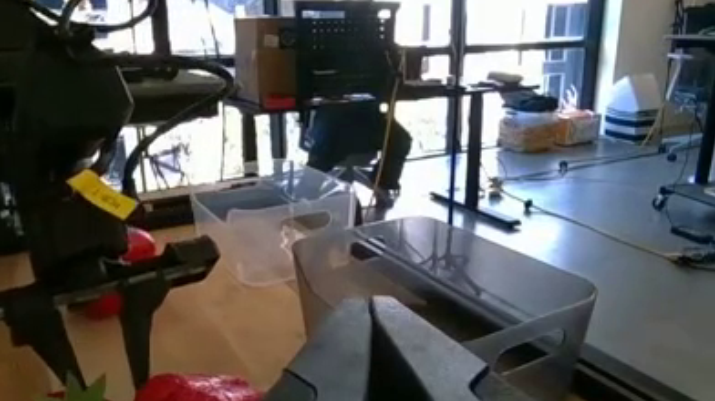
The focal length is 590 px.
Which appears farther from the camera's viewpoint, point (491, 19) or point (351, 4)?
point (491, 19)

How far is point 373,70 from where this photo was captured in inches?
91.78

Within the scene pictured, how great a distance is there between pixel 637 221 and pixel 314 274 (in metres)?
3.293

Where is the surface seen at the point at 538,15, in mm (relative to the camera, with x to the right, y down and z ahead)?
(1338, -1367, 4548)

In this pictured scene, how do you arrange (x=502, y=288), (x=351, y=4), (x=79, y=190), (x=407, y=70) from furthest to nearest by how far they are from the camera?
(x=407, y=70), (x=351, y=4), (x=502, y=288), (x=79, y=190)

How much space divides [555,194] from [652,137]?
168.3cm

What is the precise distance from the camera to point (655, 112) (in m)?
5.005

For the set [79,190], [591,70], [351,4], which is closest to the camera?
[79,190]

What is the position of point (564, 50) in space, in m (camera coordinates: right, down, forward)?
(1.602, -1.164, 4.769)

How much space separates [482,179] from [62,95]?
3979 mm

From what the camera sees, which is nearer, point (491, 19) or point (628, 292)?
point (628, 292)

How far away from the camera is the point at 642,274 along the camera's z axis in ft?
8.926

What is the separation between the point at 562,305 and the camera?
412 millimetres

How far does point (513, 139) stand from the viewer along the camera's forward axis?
483.3 centimetres

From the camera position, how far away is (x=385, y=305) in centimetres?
10.0

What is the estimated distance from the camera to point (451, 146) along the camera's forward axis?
398.7 cm

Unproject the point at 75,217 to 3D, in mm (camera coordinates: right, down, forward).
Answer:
(-169, 11, 347)

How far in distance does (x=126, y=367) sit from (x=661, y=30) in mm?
5229

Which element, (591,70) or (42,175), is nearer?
(42,175)

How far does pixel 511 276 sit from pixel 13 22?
0.414 metres

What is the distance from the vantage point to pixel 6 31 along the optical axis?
41.9 centimetres

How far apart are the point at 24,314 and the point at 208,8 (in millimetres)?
3122

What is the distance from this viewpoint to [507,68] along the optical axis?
14.974ft
